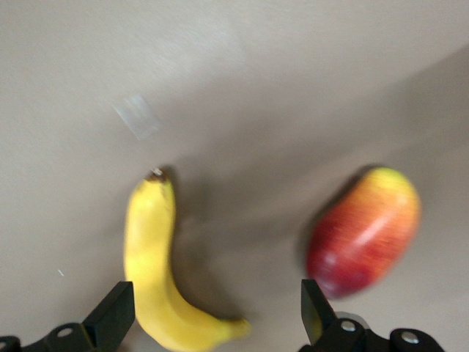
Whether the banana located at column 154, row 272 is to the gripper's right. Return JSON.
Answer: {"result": false}
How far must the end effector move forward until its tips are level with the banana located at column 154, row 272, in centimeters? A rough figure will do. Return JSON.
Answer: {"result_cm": 7}
